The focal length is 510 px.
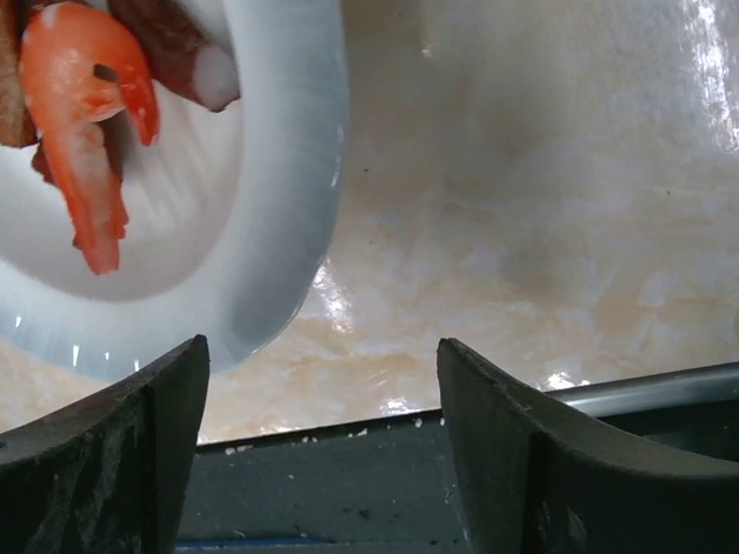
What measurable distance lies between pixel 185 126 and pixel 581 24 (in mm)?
124

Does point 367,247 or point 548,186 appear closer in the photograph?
point 548,186

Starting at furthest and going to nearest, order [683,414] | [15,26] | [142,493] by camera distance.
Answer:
[683,414] > [15,26] > [142,493]

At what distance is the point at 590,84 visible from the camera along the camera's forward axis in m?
0.135

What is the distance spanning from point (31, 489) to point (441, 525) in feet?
0.650

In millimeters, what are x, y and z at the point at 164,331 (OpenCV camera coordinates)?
(-70, 18, 169)

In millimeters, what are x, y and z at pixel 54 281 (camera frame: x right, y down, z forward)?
(-118, 2, 182)

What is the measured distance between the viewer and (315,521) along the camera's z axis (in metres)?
0.248

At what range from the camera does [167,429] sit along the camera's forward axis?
10.7 cm

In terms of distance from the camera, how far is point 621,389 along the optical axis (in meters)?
0.172

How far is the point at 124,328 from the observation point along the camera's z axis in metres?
0.175

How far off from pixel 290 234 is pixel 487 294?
7.1 cm

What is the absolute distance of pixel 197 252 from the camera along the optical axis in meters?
0.160

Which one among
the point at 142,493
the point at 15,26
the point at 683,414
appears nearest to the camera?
the point at 142,493

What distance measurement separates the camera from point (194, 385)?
129 millimetres

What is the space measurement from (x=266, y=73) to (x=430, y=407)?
13.6 cm

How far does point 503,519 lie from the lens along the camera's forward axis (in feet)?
0.313

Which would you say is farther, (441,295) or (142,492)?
(441,295)

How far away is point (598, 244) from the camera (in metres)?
0.153

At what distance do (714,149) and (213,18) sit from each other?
13.2 centimetres

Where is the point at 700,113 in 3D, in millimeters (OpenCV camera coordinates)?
(82, -41, 131)

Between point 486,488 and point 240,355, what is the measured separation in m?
0.085
